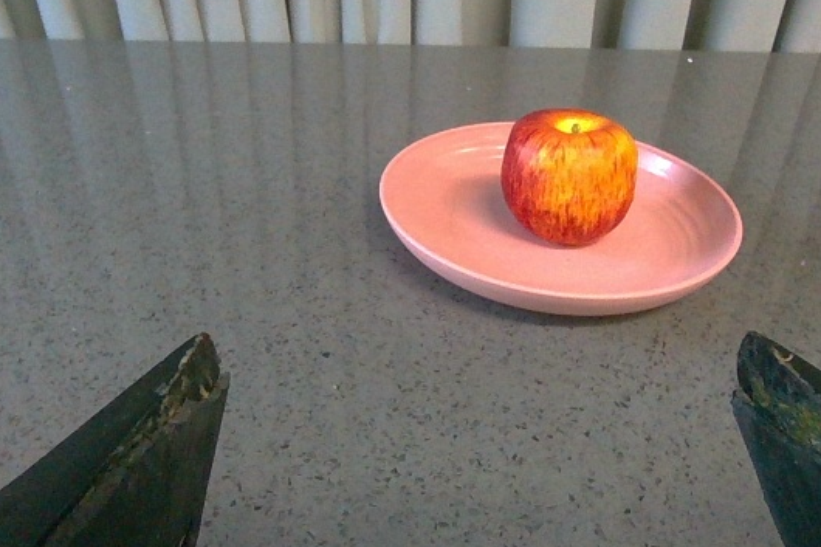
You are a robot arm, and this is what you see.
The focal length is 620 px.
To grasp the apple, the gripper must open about 6.9cm.
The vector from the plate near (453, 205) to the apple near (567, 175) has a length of 8.8cm.
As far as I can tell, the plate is 37.4cm from the camera.
